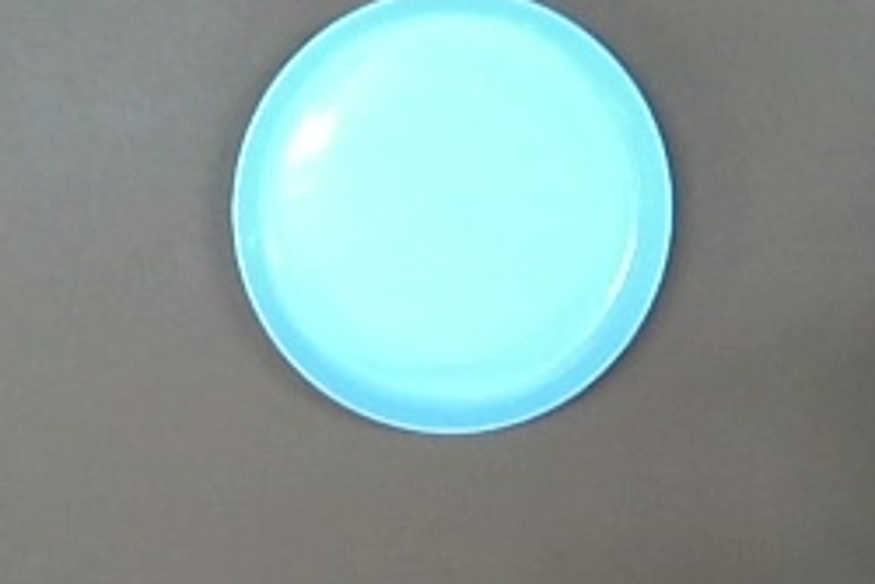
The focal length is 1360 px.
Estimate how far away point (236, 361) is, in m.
0.607
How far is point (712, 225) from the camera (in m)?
0.588
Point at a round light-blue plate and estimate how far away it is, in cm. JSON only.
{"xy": [456, 166], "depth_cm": 57.9}
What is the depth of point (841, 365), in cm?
60.0
